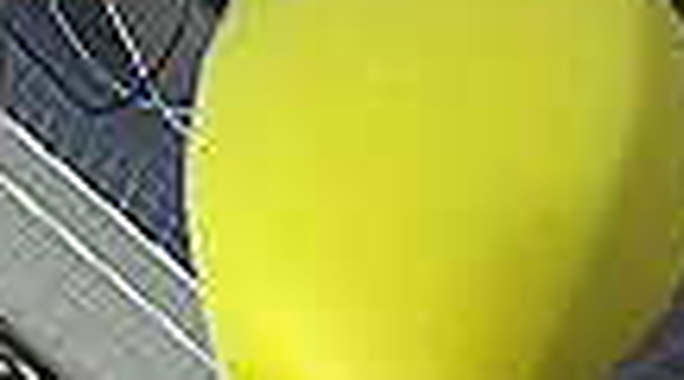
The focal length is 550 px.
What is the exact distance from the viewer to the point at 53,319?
111.5cm

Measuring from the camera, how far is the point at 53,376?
1.04m

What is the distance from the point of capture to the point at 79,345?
110.3cm

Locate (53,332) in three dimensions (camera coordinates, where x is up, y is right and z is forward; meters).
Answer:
(-0.290, -0.587, 1.098)

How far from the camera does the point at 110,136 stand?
99.8 centimetres

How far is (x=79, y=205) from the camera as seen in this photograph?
1301mm

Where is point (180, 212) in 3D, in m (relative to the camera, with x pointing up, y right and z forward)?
(-0.041, -0.300, 1.019)

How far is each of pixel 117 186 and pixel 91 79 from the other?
9.49 inches

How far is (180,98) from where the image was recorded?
45.5 cm

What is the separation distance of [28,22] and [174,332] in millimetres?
696

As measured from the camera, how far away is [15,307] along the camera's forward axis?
1097 mm

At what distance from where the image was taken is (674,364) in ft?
2.26
